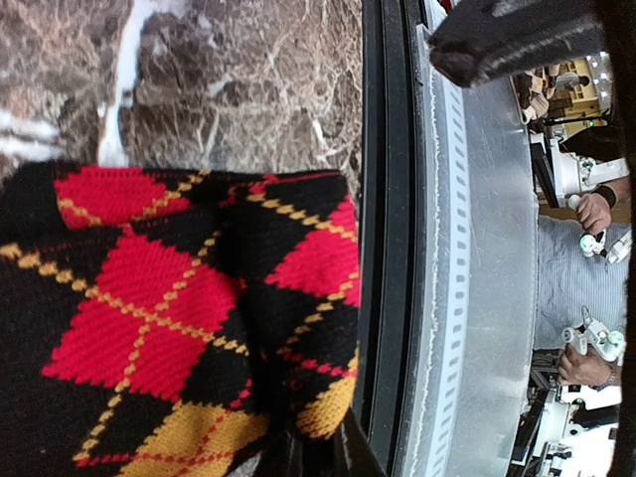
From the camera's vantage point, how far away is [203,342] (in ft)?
0.241

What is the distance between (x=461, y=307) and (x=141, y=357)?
0.202 meters

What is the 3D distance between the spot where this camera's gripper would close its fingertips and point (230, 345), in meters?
0.038

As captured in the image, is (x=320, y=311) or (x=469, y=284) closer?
(x=320, y=311)

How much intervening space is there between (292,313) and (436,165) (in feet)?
0.468

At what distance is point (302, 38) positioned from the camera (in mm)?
117

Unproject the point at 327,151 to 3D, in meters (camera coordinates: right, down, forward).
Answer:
(0.007, -0.033, 0.124)

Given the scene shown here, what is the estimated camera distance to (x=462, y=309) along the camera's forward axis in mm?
211

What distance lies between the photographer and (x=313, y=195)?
7.8 cm

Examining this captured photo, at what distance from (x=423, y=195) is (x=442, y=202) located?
0.075 ft

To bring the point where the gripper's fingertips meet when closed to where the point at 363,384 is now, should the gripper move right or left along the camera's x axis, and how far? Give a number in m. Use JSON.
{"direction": "right", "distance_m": 0.020}

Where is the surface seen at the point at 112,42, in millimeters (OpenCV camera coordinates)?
(-51, -51, 68)

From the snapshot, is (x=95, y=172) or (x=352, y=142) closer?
(x=95, y=172)

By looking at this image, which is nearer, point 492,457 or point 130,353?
point 130,353

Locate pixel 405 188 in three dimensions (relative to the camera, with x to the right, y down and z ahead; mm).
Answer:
(48, -26, 164)

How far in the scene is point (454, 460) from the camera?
0.728ft

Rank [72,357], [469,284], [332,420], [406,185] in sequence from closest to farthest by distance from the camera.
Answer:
[72,357], [332,420], [406,185], [469,284]

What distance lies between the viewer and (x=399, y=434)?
6.27 inches

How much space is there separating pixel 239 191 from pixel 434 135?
14.7cm

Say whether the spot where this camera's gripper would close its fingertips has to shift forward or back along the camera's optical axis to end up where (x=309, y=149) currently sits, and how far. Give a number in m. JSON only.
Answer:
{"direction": "forward", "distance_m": 0.026}

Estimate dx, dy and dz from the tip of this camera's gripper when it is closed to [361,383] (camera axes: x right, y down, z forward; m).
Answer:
(0.019, 0.007, 0.043)

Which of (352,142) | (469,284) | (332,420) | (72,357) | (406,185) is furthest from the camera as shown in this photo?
(469,284)

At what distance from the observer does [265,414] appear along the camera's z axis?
0.084 meters

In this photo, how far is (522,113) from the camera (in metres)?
0.478

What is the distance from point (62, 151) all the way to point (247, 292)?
0.181 feet

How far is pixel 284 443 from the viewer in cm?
6.9

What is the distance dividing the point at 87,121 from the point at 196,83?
33mm
